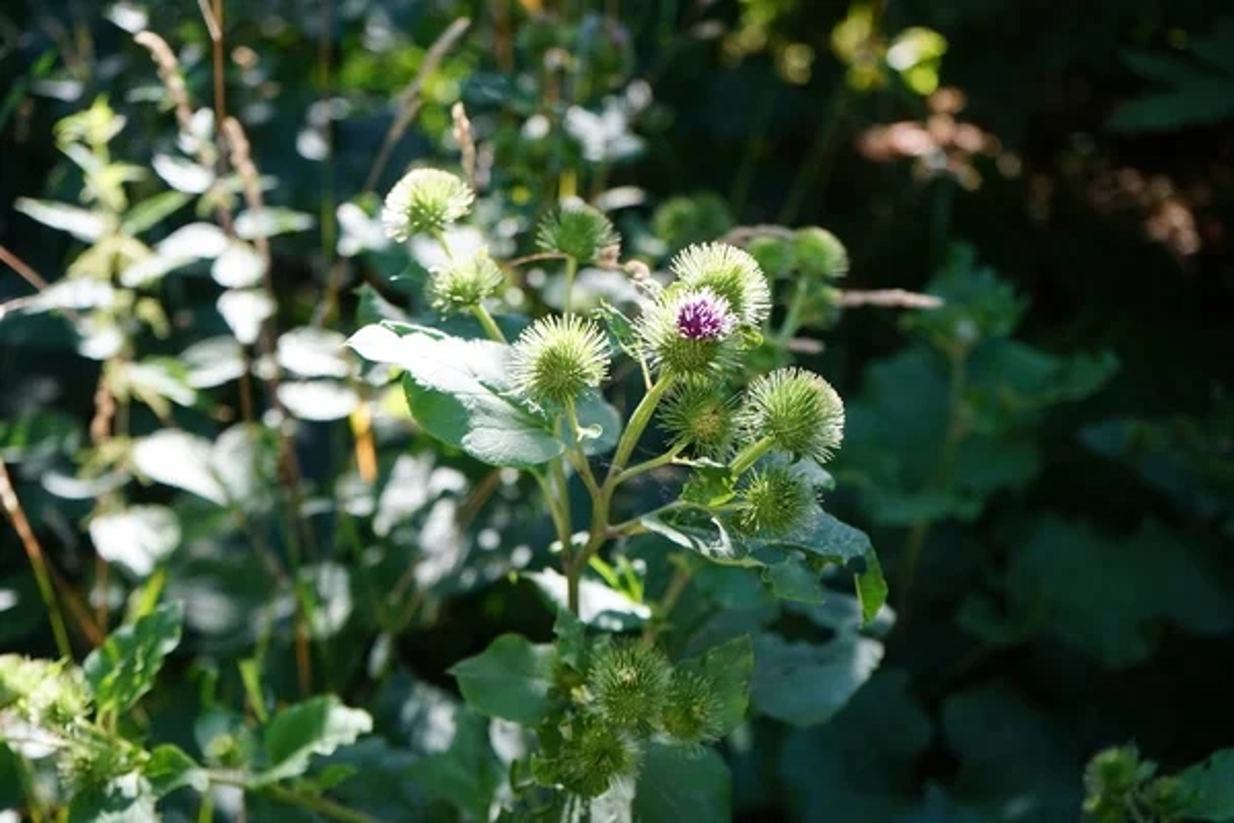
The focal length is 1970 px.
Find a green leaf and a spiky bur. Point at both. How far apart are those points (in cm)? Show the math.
Green leaf: pixel (463, 394), depth ≈ 59.4 cm
Spiky bur: pixel (794, 414), depth ≈ 57.6 cm
Offset in the image plane ≈ 9.8 cm
Depth offset = 59.4 − 57.6 = 1.8 cm
Straight-line distance = √(offset in the image plane² + depth offset²) = √(9.8² + 1.8²) = 10.0 cm
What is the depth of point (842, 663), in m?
0.740
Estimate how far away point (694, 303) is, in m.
0.574
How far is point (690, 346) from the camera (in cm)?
57.4
